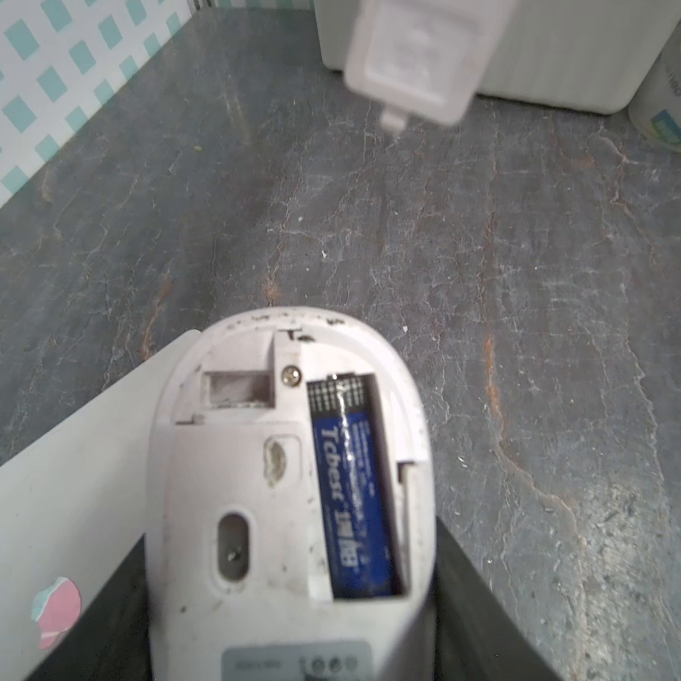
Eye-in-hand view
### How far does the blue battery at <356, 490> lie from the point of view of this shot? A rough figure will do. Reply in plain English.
The z-distance from the camera to the blue battery at <356, 490> is 3 in.

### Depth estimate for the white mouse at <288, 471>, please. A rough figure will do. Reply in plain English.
The z-distance from the camera to the white mouse at <288, 471> is 3 in.

